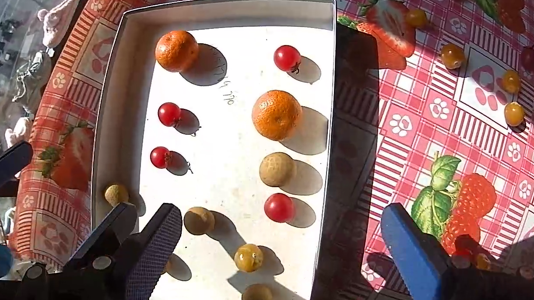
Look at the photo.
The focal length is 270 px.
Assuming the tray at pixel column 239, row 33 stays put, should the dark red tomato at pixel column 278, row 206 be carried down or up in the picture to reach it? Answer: up
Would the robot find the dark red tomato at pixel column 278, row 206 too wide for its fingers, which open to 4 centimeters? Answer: No
